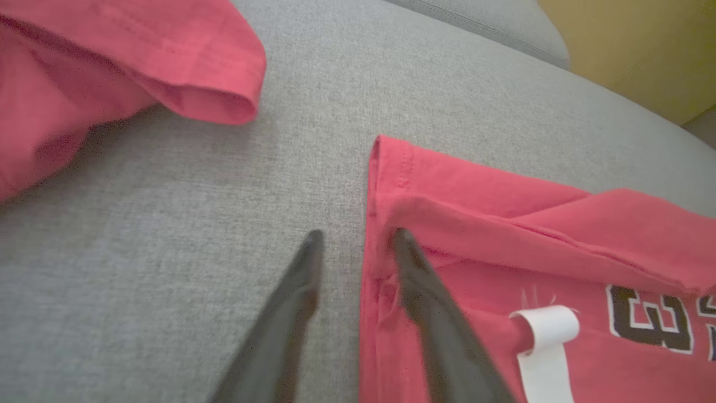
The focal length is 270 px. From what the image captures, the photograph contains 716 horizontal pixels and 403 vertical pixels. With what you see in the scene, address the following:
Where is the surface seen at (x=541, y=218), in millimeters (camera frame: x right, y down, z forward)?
(95, 2, 140)

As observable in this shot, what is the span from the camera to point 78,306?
0.274ft

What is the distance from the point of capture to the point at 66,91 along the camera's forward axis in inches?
3.27

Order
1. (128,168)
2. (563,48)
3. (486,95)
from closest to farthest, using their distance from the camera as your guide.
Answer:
1. (128,168)
2. (486,95)
3. (563,48)

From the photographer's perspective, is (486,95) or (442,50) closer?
(486,95)

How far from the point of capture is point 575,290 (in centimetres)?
14.0

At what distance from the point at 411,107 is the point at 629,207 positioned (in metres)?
0.137

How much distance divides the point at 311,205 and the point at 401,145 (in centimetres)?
5.6

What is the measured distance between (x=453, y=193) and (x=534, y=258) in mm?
46

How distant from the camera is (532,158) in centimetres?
18.8

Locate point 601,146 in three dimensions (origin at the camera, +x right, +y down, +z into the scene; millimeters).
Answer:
(215, -60, 233)

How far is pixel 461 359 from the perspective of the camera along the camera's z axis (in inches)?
2.46

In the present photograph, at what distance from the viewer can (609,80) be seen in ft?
1.757

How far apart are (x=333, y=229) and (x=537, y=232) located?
99mm

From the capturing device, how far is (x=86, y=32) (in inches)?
3.07

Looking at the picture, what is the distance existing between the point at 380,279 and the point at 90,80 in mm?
124

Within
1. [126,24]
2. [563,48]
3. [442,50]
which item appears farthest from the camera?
[563,48]

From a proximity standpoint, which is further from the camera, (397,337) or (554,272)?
(554,272)

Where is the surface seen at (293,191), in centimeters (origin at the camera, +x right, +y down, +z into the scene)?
(-2.9, -1.0, 12.3)

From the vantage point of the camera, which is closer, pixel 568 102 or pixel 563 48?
pixel 568 102

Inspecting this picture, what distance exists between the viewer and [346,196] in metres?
0.129

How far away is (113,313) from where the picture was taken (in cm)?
8.5

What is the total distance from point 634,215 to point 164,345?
0.228 m
